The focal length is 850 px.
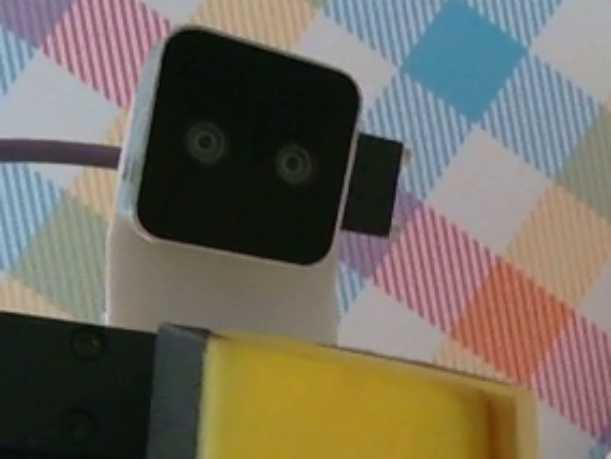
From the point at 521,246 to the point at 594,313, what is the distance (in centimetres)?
9.3

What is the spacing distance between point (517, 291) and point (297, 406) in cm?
69.2

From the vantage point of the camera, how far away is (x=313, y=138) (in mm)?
175

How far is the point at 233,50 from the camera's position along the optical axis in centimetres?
17.0

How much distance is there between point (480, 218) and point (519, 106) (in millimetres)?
111

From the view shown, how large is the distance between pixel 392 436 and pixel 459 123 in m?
0.707

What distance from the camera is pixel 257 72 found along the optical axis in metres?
0.172

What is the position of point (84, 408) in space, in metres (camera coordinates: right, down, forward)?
(-0.039, 0.032, 0.152)

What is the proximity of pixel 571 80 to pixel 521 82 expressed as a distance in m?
0.048

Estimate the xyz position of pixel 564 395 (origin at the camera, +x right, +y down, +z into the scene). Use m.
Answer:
(0.239, 0.152, 0.750)

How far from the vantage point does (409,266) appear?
763mm

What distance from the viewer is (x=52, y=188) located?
77.6 cm

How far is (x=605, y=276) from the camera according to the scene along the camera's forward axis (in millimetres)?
763

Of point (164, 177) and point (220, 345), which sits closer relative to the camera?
point (220, 345)

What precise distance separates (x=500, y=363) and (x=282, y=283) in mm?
612

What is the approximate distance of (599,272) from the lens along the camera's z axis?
763 millimetres

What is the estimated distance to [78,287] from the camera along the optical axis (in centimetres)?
76.5

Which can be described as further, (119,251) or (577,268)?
(577,268)

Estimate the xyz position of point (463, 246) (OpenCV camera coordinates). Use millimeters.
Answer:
(145, 16, 765)

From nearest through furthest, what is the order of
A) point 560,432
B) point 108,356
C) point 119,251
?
1. point 108,356
2. point 119,251
3. point 560,432

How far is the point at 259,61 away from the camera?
17.2 centimetres

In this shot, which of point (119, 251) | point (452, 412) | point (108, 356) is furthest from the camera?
point (119, 251)

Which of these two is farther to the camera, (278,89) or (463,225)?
(463,225)
